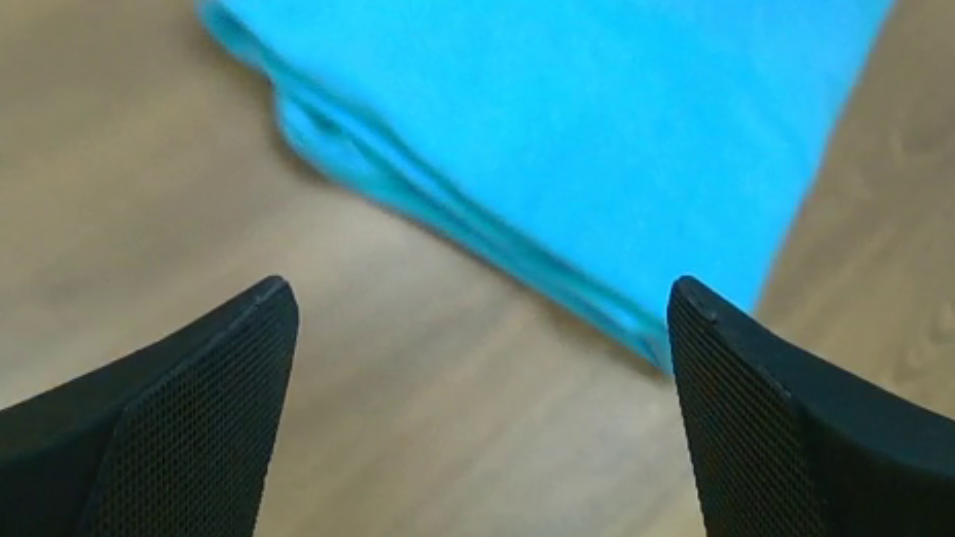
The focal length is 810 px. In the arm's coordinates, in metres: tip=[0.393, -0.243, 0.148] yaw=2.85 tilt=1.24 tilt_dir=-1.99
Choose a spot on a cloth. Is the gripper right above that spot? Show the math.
Cloth: pixel (573, 36)
Where the gripper would land: (356, 373)
Offset right in the picture ≈ 0.070 m
Offset up in the picture ≈ 0.126 m
Picture right, in the arm's axes = (cos(yaw), sin(yaw)) = (cos(2.85), sin(2.85)) = (-0.958, 0.287)
Picture up, in the arm's axes = (-sin(yaw), cos(yaw)) = (-0.287, -0.958)
Move = offset right × picture right + offset up × picture up = 0.070 × (-0.958, 0.287) + 0.126 × (-0.287, -0.958) = (-0.103, -0.101) m
Goal = tip + move = (0.393, -0.243) + (-0.103, -0.101) = (0.290, -0.344) m
Length of the move = √((-0.103)² + (-0.101)²) = 0.144 m
Lined up (within 0.02 m)? 0.144 ≥ 0.02, so no
